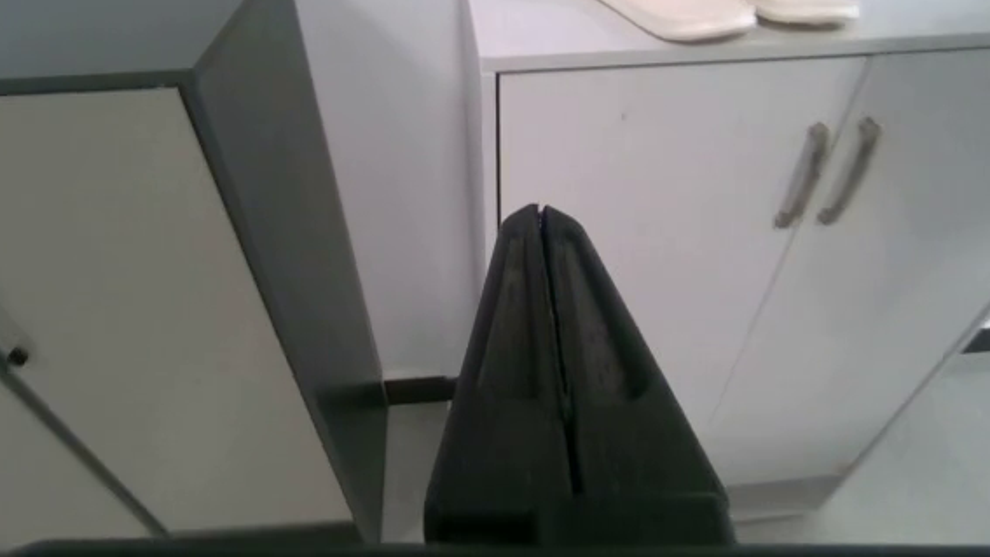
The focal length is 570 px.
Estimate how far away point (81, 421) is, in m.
0.58
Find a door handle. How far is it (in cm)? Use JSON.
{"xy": [870, 130], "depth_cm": 42.7}
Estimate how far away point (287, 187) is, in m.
0.56
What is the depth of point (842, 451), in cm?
78.5
